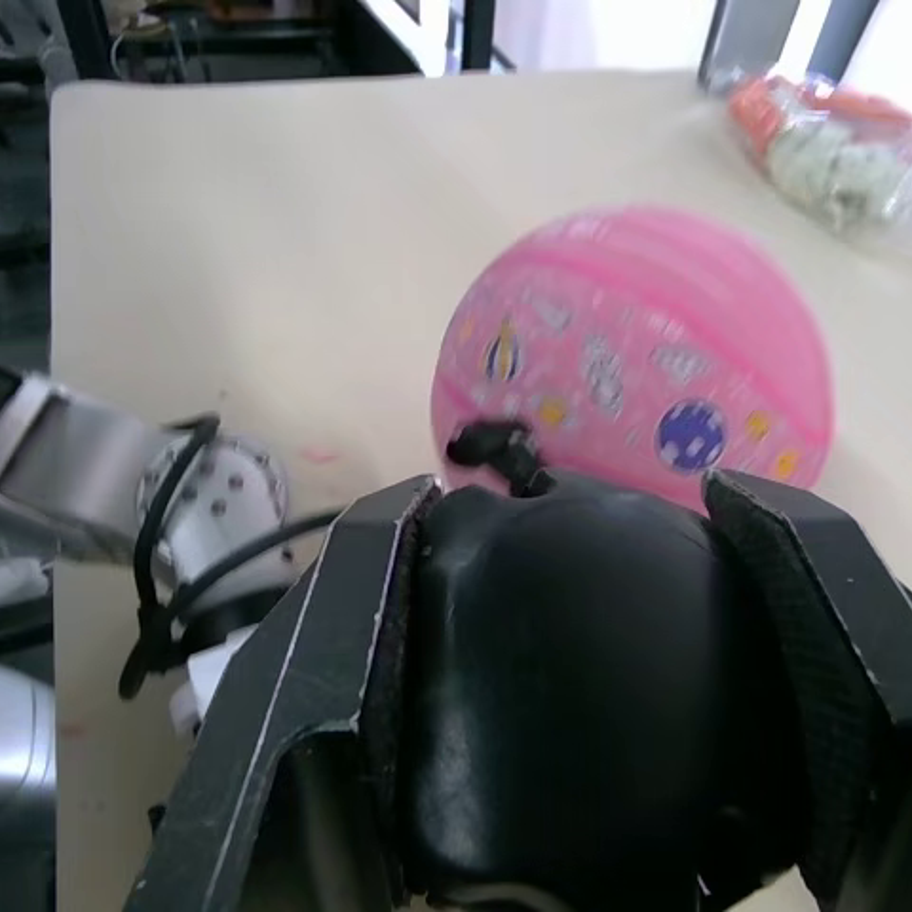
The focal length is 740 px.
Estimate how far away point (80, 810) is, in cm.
28.0
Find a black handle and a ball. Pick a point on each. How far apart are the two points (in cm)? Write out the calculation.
Black handle: at (569, 665), depth ~ 6.7 cm
Ball: at (654, 363), depth ~ 26.8 cm
Gap across the image ~ 6.9 cm
Depth gap = 26.8 - 6.7 = 20.1 cm
Distance = sqrt(gap across the image**2 + depth gap**2) = sqrt(6.9**2 + 20.1**2) = 21.3 cm
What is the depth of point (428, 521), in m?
0.084
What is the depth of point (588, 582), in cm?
7.2
